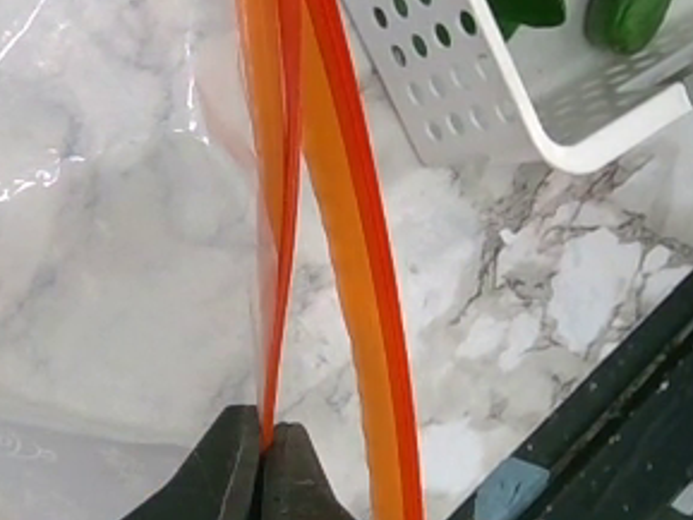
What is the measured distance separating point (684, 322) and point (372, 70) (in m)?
0.192

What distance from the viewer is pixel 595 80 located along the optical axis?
1.293 ft

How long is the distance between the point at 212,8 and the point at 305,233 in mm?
87

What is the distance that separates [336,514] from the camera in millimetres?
99

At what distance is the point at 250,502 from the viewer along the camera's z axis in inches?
4.04

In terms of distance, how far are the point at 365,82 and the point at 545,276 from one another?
112 mm

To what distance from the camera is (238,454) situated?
0.390ft

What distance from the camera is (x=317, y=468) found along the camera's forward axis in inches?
4.56

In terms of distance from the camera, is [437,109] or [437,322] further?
[437,322]

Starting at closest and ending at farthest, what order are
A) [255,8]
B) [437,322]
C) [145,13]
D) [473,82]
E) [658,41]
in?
[255,8]
[473,82]
[145,13]
[437,322]
[658,41]

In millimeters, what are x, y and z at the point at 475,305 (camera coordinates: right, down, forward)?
(52, 19, 383)

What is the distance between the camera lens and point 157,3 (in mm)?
329

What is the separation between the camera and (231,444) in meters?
0.124

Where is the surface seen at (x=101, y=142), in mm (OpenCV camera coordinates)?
(-83, -40, 319)

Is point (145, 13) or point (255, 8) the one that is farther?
point (145, 13)

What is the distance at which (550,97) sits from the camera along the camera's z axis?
1.298ft

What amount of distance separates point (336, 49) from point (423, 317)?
24.0 centimetres

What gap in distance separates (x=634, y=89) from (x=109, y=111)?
0.604 ft

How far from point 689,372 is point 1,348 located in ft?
0.994

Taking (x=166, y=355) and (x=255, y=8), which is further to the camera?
(x=166, y=355)

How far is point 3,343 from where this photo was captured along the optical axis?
0.301 meters

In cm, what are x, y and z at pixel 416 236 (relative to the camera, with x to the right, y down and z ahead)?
(2.7, -0.9, 37.2)

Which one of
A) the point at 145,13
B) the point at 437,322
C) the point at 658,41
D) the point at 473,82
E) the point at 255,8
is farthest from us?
the point at 658,41
